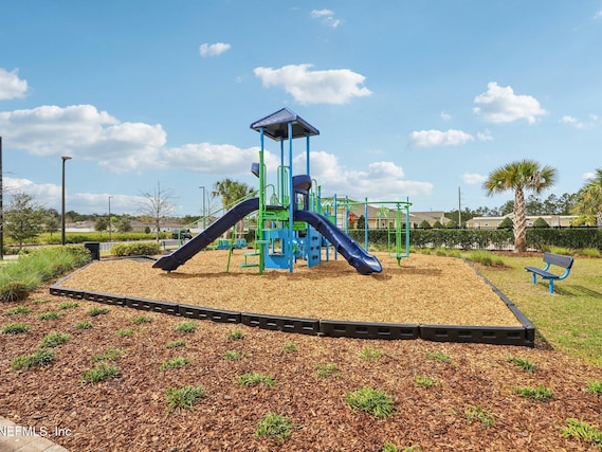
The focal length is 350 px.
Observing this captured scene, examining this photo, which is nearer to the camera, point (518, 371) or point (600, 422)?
point (600, 422)

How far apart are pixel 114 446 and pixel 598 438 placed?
3614 millimetres

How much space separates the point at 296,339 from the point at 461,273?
623cm

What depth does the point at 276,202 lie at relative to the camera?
10.6m

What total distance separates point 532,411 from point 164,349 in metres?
4.02

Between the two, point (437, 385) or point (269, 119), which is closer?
point (437, 385)

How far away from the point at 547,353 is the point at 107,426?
504cm

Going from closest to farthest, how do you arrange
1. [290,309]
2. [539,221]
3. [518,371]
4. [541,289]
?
[518,371] < [290,309] < [541,289] < [539,221]

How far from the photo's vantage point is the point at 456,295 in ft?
22.2

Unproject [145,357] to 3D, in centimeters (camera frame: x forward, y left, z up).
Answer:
(423, 192, -162)

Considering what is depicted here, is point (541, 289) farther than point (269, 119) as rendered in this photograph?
No

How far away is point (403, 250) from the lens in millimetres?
18381

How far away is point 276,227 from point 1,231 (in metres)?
14.9

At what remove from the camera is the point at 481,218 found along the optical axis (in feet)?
249

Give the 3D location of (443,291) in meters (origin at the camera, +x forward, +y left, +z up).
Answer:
(7.11, -2.90, -1.33)

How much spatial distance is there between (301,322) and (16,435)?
130 inches

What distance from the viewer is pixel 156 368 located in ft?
12.7

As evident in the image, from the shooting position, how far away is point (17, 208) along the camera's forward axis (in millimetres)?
24668

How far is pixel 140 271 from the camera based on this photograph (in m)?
10.6

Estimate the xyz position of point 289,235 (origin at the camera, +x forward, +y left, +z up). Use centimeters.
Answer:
(985, 34, -27)

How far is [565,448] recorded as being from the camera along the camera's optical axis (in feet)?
8.34

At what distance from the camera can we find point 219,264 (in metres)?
12.2

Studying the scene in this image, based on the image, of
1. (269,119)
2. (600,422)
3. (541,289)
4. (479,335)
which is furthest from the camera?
(269,119)
